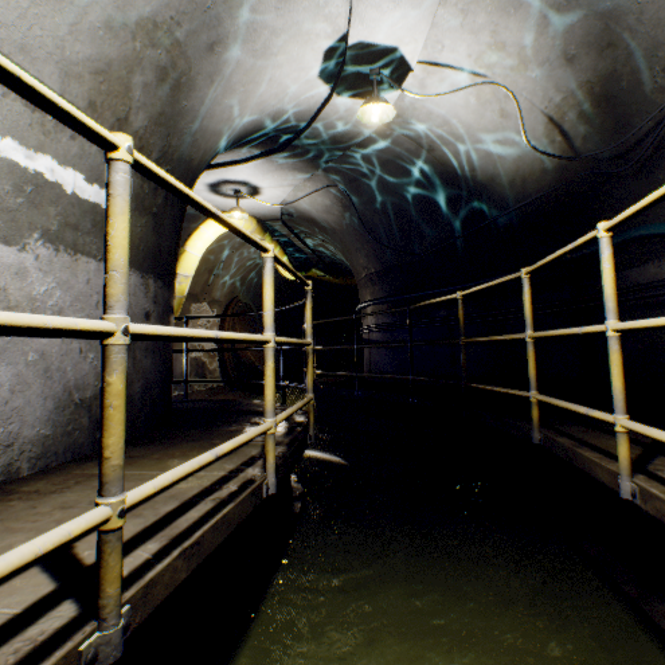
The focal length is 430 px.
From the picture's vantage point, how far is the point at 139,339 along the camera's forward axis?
1.26 meters

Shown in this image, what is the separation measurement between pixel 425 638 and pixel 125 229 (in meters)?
2.65

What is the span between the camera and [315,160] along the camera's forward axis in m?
6.88

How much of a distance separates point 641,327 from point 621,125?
2.92 m

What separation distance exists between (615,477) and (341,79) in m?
4.69

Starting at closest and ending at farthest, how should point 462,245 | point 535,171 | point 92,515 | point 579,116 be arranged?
point 92,515 → point 579,116 → point 535,171 → point 462,245

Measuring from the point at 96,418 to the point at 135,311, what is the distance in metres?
0.90

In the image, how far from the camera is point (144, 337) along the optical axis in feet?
4.19

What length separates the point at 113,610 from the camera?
3.72ft

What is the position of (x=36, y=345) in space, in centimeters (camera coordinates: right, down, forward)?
(-173, 7, 262)

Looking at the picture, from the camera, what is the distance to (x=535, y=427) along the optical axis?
326cm

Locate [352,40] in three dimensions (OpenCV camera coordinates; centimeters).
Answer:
(21, -295, 416)

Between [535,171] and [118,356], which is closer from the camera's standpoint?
[118,356]

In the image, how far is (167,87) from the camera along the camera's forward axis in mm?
3439

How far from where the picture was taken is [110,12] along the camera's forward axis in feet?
8.83

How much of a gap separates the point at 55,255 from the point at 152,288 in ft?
3.72

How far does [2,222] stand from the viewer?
238cm

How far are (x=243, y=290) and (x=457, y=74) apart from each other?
10.6 m

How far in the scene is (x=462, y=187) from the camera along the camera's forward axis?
617 cm

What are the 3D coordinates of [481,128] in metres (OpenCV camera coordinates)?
(1.86, -2.56, 5.12)

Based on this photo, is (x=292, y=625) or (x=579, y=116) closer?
(x=292, y=625)

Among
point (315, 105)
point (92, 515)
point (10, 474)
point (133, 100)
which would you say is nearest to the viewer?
point (92, 515)
